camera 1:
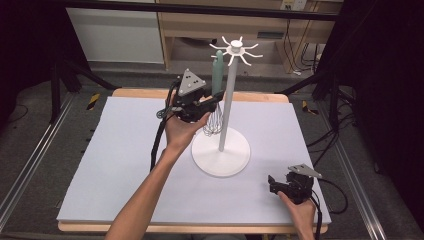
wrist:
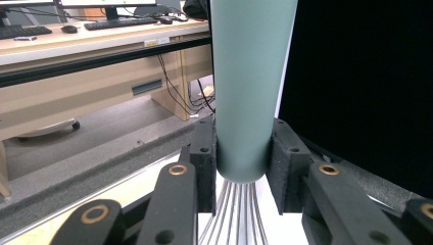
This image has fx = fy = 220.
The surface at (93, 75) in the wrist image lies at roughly 124.4cm from the camera.
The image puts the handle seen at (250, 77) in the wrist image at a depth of 7.7cm.
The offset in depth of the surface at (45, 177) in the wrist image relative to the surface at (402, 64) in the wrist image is 78.9cm.
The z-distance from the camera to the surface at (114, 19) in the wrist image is 153.4cm.
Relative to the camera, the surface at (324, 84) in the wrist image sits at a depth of 67.1cm.
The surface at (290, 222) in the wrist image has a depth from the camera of 38.7cm.
